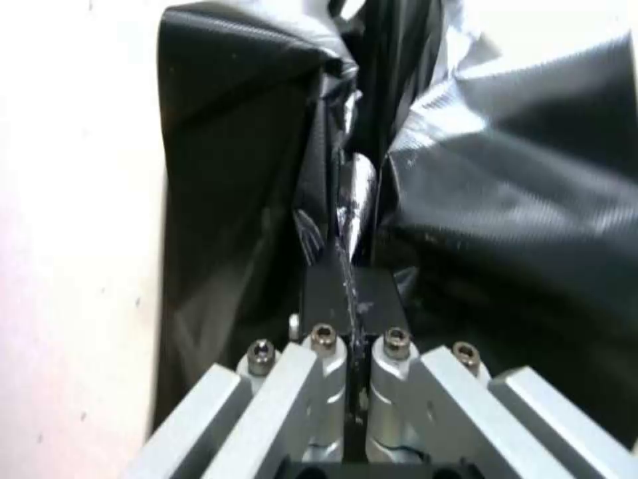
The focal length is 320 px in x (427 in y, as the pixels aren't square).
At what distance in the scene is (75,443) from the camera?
0.281 meters

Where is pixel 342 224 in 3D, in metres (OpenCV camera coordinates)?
(0.009, -0.005, 0.134)

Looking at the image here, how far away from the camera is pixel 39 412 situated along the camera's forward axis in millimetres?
288

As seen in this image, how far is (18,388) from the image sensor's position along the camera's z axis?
11.43 inches

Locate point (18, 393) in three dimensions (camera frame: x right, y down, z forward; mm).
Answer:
(-276, 105, 291)

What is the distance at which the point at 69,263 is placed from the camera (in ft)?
0.900

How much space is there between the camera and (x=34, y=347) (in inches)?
11.09

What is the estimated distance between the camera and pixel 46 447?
0.954 feet

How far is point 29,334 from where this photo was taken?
28.2 cm

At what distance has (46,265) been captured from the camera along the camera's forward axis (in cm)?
27.5

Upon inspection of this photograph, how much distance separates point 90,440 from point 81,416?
0.68 inches
